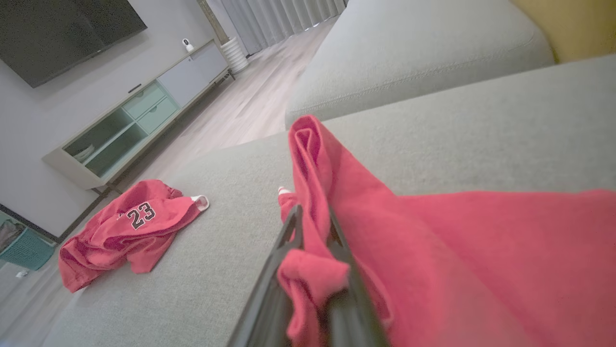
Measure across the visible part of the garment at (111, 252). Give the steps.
True size ≈ 22.5 cm
Edges: (71, 291), (177, 190)
Size in pixels = √((177 − 71)² + (291 − 190)²) = 146 px
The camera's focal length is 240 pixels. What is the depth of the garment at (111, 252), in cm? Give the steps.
Distance = focal length × true size / size in pixels = 240 × 22.5 / 146 = 37.0 cm
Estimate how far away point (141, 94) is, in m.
1.972
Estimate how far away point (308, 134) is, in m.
0.117
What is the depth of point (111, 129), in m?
1.834
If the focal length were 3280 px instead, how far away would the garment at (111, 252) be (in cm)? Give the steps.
Distance = focal length × true size / size in pixels = 3280 × 22.5 / 146 = 505.5 cm
